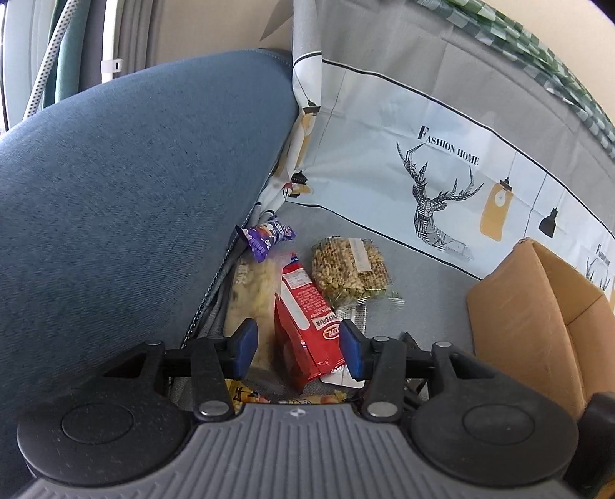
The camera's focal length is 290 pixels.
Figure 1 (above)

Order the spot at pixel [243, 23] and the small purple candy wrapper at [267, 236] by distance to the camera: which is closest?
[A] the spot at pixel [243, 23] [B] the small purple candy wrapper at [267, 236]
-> B
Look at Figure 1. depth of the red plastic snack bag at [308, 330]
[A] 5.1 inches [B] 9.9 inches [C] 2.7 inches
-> B
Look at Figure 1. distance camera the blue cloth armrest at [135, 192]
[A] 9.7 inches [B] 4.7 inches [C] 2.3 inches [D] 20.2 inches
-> B
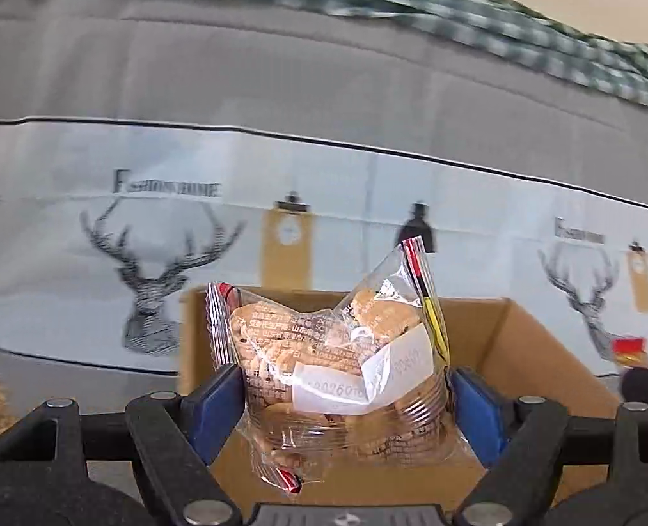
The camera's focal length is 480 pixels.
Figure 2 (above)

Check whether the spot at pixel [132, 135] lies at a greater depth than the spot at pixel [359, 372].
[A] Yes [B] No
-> A
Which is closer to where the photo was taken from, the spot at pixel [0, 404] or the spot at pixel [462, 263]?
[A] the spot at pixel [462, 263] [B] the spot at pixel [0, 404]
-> B
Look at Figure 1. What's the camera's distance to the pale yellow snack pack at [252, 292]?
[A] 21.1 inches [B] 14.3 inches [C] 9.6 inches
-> C
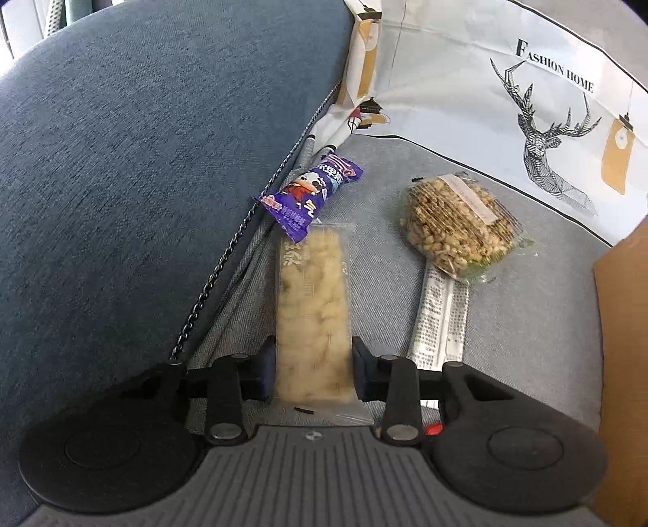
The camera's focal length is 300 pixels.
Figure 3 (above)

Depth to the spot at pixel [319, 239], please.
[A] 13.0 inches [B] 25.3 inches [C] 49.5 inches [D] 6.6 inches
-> D
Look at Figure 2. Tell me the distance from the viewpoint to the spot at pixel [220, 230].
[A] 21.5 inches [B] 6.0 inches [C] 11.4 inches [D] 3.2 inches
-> A
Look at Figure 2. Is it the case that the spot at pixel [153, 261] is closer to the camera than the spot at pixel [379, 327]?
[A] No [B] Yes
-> A
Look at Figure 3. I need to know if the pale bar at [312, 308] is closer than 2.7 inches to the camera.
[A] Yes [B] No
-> B
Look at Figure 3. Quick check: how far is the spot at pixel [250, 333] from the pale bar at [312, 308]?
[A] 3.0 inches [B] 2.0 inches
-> B
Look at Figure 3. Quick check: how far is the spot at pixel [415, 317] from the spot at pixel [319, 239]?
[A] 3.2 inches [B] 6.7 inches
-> A
